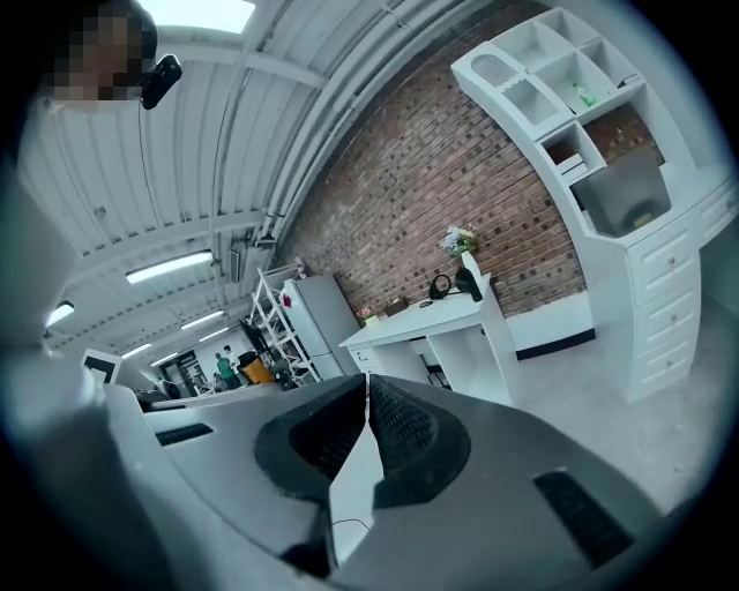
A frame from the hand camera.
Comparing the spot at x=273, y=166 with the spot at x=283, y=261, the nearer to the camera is the spot at x=273, y=166.
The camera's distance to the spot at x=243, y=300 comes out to 429 cm.
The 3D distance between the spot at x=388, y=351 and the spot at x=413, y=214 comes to 111 cm.
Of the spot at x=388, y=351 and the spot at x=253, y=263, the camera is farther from the spot at x=253, y=263.
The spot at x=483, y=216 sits 99 cm from the camera.
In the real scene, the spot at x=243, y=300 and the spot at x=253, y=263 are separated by 214 cm, point to point.
